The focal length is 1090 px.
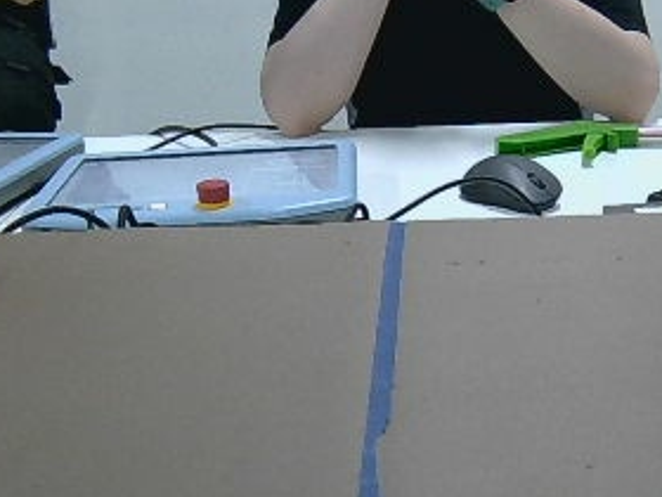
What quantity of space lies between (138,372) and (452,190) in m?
0.637

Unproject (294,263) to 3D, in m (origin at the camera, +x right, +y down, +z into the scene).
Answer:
(-0.020, 0.009, 0.623)

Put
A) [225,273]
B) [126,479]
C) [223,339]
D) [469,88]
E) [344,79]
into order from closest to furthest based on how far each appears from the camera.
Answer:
[126,479]
[223,339]
[225,273]
[344,79]
[469,88]

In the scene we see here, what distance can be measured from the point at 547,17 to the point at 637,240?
66.1cm

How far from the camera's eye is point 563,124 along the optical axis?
1.298m

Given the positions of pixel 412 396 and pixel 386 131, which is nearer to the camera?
pixel 412 396

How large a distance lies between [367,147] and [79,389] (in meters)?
0.805

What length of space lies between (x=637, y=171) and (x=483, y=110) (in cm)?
33.7

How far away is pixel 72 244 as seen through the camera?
2.220 ft

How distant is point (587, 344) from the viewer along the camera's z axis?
497 millimetres

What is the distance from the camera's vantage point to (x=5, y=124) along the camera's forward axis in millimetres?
1495

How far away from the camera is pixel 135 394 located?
0.479 m

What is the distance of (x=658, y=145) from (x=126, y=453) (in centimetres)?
90.7

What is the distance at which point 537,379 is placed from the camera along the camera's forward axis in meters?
0.466

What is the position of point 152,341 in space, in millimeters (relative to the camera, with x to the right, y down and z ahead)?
(-85, 45, 531)

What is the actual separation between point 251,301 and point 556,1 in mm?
783

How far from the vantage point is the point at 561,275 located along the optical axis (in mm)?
579

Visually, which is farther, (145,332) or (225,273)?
(225,273)

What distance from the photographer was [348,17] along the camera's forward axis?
1278mm

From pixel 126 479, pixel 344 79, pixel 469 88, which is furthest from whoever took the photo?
pixel 469 88

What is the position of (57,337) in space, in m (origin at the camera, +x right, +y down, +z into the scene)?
(-0.132, 0.044, 0.544)

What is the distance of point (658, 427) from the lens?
1.380 feet

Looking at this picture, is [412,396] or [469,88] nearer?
[412,396]
